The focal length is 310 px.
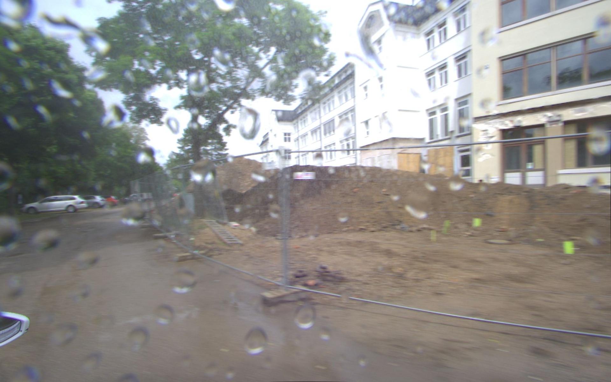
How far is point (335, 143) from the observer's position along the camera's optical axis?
174ft

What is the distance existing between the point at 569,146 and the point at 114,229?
22863 millimetres

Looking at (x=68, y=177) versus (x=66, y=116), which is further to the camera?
(x=68, y=177)

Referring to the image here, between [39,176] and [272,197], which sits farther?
[39,176]

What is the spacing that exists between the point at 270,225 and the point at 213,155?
202 feet

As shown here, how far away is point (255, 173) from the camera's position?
26060 mm

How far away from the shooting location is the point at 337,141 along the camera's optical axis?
51598mm

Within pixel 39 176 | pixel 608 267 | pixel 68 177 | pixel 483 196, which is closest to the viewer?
pixel 608 267

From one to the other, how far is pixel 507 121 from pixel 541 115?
1.66m

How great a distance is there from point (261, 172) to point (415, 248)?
20.7 metres

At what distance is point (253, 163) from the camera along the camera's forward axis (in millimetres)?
27208

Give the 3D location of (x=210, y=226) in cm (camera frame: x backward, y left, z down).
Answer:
(-1023, 314, 93)

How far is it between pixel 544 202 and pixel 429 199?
11.0 feet

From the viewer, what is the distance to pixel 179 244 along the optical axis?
27.7ft

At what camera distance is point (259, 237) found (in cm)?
965

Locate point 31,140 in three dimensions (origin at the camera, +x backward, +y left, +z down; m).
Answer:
(-16.73, 14.69, -2.90)

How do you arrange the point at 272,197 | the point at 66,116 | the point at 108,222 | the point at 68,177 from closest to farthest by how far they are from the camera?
the point at 272,197, the point at 108,222, the point at 66,116, the point at 68,177

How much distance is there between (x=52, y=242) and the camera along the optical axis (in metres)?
9.48

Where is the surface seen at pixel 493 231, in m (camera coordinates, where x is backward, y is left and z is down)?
(-9.25, -5.55, 0.99)

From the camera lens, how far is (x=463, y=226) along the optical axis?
10.2 m

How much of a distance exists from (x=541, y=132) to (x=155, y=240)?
20.7 metres

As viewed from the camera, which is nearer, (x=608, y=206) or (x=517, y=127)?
(x=608, y=206)

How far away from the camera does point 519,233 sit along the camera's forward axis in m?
8.22
